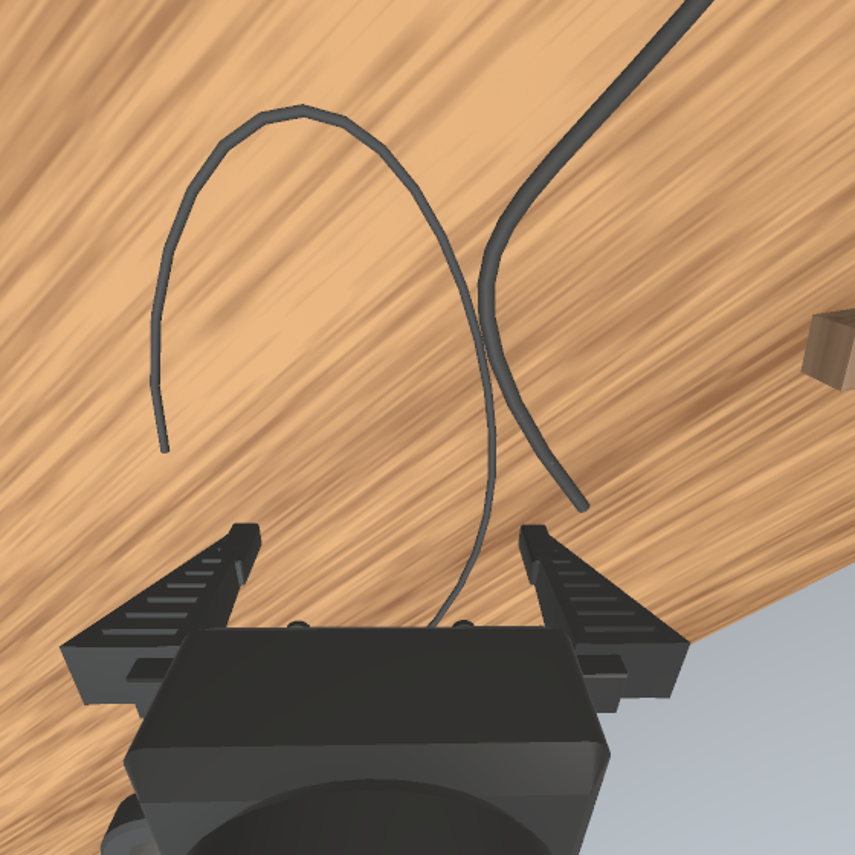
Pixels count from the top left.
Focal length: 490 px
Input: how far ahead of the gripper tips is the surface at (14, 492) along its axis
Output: 43 mm from the fingertips.
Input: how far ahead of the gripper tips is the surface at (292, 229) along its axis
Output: 43 mm from the fingertips.
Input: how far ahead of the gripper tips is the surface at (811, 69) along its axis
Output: 43 mm from the fingertips.
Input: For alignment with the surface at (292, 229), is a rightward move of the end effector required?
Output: No.
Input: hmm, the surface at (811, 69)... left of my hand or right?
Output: Going by the photo, right.
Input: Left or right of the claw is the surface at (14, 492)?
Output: Left for the surface at (14, 492).
